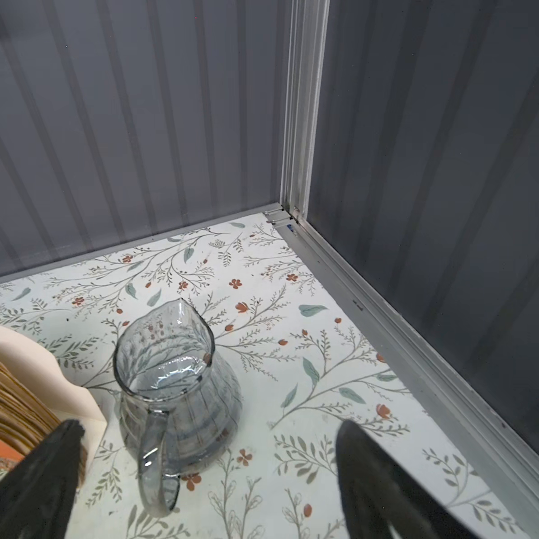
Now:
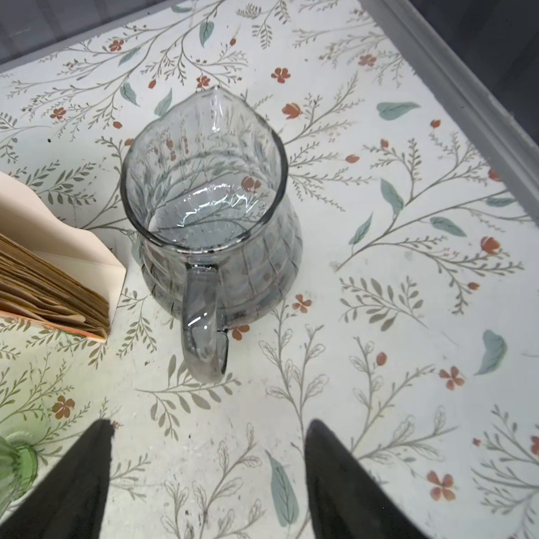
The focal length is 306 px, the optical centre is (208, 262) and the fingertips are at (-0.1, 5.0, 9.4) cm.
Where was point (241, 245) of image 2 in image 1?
[185, 396]
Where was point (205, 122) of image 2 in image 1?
[174, 317]
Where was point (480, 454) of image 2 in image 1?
out of view
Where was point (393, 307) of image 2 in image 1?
[315, 462]
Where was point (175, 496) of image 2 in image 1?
out of view
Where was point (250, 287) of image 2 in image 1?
[196, 437]
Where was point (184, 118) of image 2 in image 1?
[160, 314]
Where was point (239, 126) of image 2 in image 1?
[193, 321]
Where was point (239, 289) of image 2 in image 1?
[188, 437]
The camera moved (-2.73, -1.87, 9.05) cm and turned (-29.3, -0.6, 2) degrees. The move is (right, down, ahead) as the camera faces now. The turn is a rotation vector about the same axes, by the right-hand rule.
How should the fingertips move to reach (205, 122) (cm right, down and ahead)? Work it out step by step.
Same point in image 1: (174, 317)
Lens distortion: small, but non-square pixels can throw off triangulation
Estimated depth ≈ 16.7 cm
Right of the camera ≈ -0.2 cm
Down from the camera ≈ -7.2 cm
From the fingertips = (right, down, depth) - fingertips = (-0.2, -7.2, 16.7) - (-0.1, 5.0, 9.4) = (-0.1, -12.2, 7.3) cm
Between the fingers? no
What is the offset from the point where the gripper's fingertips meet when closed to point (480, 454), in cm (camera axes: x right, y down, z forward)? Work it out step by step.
Same point in image 1: out of view, so can't triangulate
Estimated depth ≈ 16.7 cm
Right of the camera ≈ 15.0 cm
Down from the camera ≈ 9.8 cm
From the fingertips = (right, down, depth) - fingertips = (15.0, 9.8, 16.7) - (-0.1, 5.0, 9.4) = (15.1, 4.8, 7.3) cm
Between the fingers? no
